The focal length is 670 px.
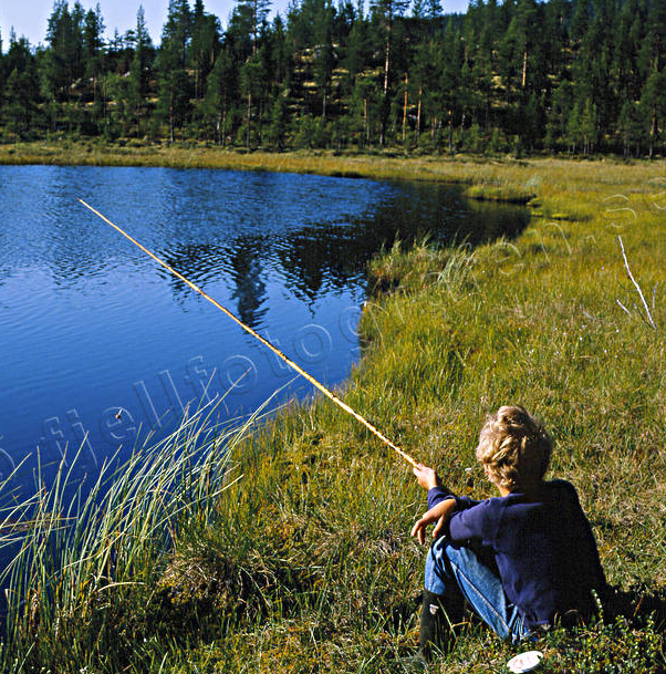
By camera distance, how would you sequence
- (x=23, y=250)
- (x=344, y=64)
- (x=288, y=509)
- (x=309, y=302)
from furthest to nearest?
(x=344, y=64)
(x=23, y=250)
(x=309, y=302)
(x=288, y=509)

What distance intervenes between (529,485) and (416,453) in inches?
98.7

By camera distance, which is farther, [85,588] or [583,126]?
[583,126]

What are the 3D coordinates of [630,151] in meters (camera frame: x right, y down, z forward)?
(34.11, -21.35, 77.58)

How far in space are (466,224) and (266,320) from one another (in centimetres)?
1325

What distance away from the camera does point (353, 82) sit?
74.8 m

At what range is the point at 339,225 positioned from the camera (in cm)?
2273

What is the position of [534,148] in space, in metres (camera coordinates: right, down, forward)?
(22.24, -20.72, 74.30)

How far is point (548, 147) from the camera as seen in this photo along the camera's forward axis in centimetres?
7432

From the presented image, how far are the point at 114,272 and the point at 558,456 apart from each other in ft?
39.4

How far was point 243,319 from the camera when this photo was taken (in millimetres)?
11702

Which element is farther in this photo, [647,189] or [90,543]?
[647,189]

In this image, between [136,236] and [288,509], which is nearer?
[288,509]

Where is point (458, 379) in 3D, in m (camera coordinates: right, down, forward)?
(1.28, 0.43, 6.87)

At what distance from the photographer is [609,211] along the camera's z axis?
70.0ft

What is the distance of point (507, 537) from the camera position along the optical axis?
2629 mm

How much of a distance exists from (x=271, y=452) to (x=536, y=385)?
250 centimetres

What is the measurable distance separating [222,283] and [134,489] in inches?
374

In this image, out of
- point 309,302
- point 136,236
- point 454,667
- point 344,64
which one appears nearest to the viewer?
point 454,667

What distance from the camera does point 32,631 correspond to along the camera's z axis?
352 centimetres

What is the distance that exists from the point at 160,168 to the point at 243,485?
136 ft

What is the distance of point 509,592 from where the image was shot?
109 inches

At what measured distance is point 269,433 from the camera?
6.11m
